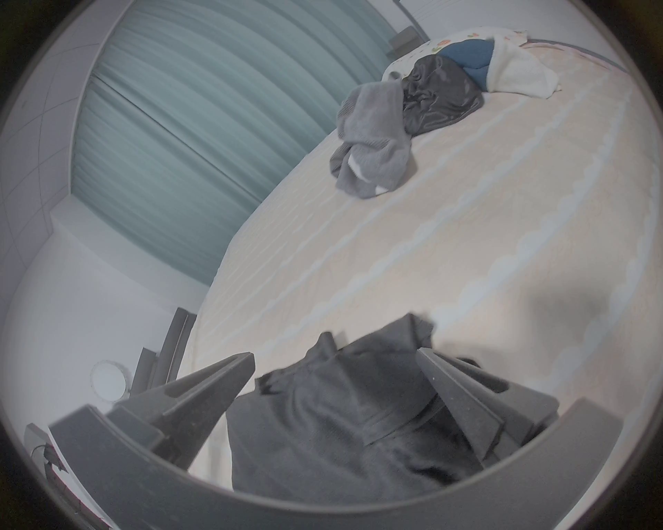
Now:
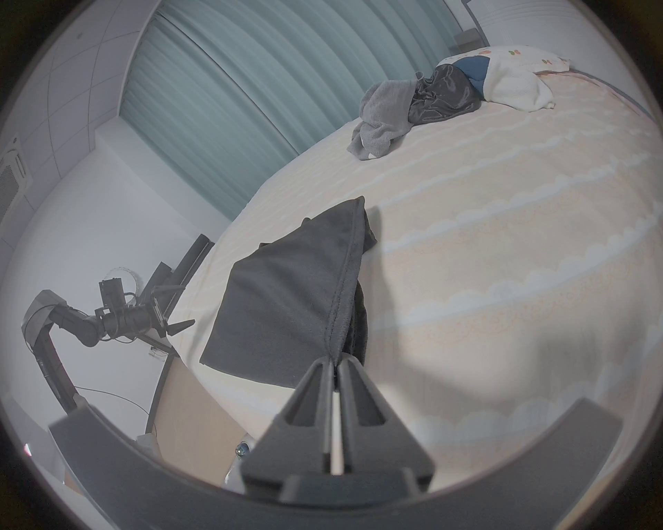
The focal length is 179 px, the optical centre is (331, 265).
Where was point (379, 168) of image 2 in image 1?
[411, 210]
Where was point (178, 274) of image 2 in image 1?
[164, 357]
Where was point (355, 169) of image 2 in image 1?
[363, 215]
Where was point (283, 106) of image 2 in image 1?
[233, 154]
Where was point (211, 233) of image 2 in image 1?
[189, 305]
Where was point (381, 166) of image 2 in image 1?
[411, 205]
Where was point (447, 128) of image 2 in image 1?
[474, 134]
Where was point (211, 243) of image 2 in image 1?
[192, 315]
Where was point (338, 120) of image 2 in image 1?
[293, 156]
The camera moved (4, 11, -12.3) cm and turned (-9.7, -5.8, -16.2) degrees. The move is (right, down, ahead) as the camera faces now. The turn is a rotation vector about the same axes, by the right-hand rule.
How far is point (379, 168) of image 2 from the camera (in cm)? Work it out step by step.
Same point in image 1: (411, 210)
Lens distortion: too large to triangulate
Depth ≈ 28.6 cm
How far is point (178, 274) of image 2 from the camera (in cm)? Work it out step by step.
Same point in image 1: (164, 357)
Lens distortion: too large to triangulate
Depth ≈ 180.1 cm
